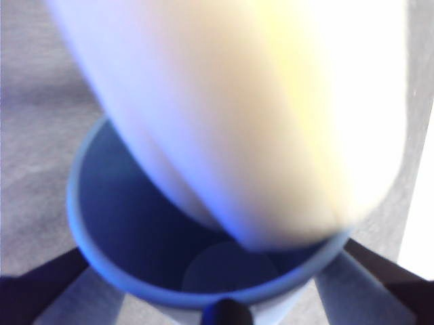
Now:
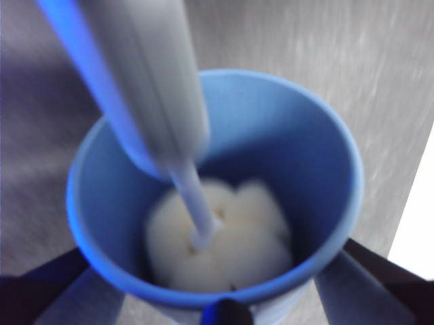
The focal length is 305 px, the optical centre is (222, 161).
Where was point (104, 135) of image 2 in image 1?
moved
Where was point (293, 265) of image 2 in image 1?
on the gripper
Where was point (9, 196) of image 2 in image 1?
out of view
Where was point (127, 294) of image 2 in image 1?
on the gripper
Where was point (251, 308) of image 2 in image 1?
on the gripper
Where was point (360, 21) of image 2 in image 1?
out of view
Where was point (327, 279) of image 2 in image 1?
on the gripper
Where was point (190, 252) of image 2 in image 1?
moved
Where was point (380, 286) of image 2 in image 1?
on the gripper
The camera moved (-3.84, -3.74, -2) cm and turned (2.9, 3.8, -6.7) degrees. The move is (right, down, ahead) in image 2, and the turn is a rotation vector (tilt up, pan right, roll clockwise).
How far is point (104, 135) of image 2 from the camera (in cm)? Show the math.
Match in image 1: it moved, so can't triangulate
Depth by eye ≈ 8.9 cm
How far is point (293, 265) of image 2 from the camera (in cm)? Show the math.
Match in image 1: it moves with the camera, so can't triangulate
Depth by eye ≈ 10.5 cm
